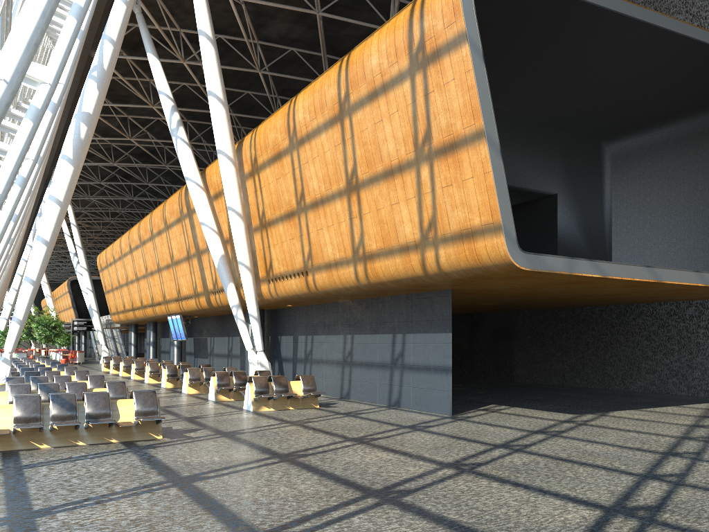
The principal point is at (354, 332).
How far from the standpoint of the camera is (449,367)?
48.1ft

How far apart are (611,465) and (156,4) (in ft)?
92.8

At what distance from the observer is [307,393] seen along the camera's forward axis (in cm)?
1626

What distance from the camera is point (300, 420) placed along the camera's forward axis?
13.8 metres

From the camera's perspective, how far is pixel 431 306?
1530 centimetres

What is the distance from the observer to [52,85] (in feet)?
18.3

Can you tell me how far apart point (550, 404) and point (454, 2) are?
1100 cm

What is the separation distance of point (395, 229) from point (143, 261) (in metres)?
23.1

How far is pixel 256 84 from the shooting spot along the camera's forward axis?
125 ft

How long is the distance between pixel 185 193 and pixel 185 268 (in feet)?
11.8

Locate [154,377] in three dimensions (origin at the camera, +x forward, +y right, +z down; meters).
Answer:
(25.94, -8.52, 1.94)

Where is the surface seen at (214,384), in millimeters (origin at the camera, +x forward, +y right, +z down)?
(18165, -4172, 1561)

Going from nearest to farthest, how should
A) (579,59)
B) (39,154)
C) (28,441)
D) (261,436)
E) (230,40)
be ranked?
(39,154) < (28,441) < (261,436) < (579,59) < (230,40)

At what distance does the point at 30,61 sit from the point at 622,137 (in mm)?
21159

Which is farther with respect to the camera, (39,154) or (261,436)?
(261,436)

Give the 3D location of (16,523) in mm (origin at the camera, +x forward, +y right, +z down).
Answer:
(5919, -3273, 1851)

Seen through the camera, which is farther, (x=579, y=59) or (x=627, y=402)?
(x=627, y=402)

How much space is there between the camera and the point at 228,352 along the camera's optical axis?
2837 centimetres

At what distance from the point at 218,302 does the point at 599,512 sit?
64.5 ft

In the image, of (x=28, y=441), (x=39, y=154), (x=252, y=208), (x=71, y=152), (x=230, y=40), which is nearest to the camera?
(x=39, y=154)

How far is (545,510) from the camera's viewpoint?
6396 mm

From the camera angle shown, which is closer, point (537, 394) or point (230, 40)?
point (537, 394)

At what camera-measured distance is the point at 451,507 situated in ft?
21.4
